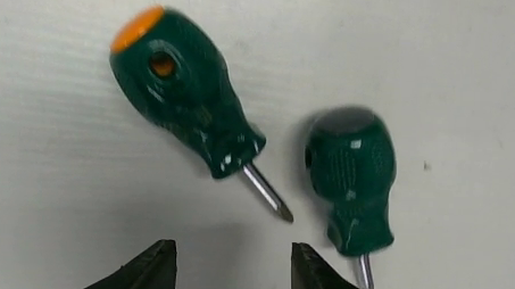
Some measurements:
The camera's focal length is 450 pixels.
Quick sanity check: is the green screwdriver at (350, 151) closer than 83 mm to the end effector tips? Yes
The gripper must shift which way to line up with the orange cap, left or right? Left
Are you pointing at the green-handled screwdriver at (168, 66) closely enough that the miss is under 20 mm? No
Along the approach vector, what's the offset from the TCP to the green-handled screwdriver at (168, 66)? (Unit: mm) 37 mm
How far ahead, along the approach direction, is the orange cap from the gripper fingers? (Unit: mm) 44 mm
